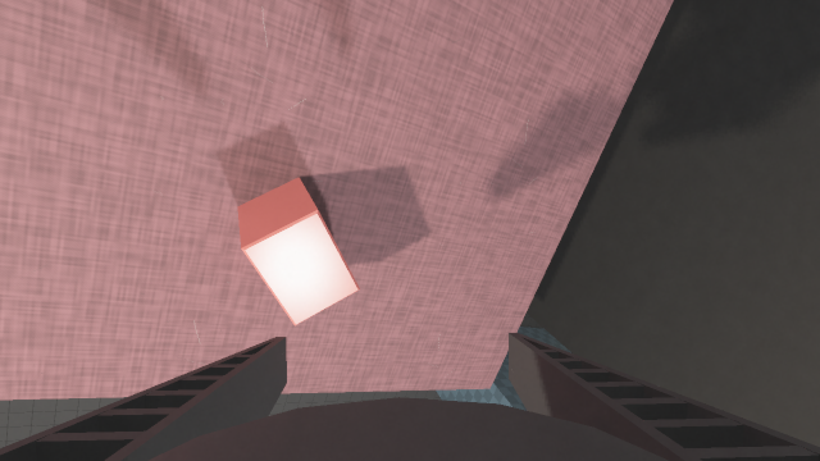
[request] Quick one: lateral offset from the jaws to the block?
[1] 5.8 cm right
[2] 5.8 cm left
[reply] 2
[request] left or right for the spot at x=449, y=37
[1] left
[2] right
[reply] 2
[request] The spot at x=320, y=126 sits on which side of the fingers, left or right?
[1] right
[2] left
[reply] 2
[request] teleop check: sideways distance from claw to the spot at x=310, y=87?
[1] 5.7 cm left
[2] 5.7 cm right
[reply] 1
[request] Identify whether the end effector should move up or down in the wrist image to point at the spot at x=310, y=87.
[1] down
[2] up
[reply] 2
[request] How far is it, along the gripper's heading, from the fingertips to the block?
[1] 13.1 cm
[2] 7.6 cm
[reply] 2
